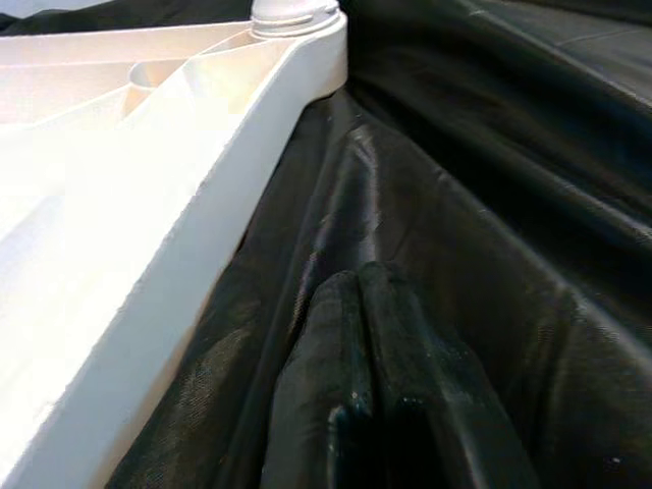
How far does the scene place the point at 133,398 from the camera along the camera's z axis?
0.268ft

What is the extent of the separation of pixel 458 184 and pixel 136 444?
0.327ft

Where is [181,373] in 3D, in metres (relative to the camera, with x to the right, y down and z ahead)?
(-0.030, 0.027, 0.084)

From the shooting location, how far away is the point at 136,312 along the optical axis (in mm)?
80

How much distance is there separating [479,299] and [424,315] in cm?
3.2

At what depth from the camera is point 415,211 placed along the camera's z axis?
0.397 feet

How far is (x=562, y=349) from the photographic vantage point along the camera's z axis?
0.251 feet

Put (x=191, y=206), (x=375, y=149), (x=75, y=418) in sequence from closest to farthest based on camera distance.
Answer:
(x=75, y=418)
(x=191, y=206)
(x=375, y=149)

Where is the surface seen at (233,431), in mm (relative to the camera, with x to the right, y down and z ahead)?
(-16, 33, 72)

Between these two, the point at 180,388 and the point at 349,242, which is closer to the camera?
the point at 180,388

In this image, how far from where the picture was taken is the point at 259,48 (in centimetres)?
17.3

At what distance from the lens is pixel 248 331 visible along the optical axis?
0.291 feet

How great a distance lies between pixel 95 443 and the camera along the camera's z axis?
7.3 centimetres

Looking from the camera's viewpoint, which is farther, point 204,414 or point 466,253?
point 466,253

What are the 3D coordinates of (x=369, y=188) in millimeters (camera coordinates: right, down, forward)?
(13, -17, 131)

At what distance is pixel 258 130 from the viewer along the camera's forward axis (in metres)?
0.134

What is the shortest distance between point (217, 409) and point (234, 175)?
6.5 cm

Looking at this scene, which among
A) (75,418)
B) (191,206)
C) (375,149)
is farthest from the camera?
(375,149)

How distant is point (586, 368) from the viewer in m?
0.073

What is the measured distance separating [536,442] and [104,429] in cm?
7.6
